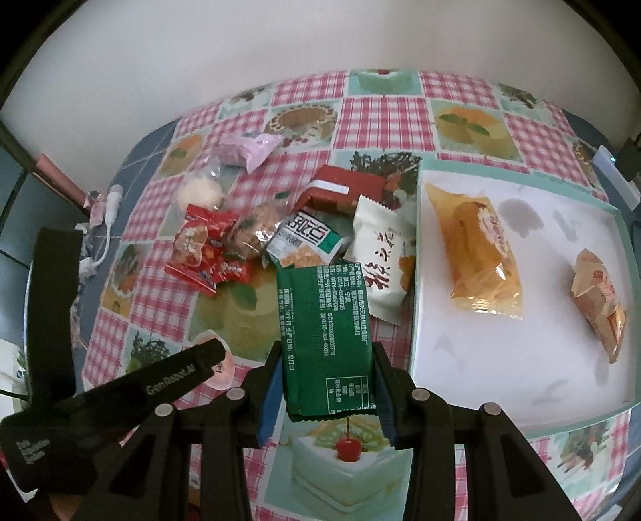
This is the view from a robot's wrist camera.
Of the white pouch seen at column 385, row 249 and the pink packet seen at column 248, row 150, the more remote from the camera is the pink packet.
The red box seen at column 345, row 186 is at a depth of 19.5 cm.
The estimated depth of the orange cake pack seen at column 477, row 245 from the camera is 13.8 cm.
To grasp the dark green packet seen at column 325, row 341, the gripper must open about 3.8 cm.
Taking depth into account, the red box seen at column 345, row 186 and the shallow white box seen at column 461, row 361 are 16.5 cm apart.
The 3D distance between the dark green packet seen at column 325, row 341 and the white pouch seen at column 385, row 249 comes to 9.6 cm.
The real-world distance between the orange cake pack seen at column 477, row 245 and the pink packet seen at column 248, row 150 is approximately 25.3 cm.
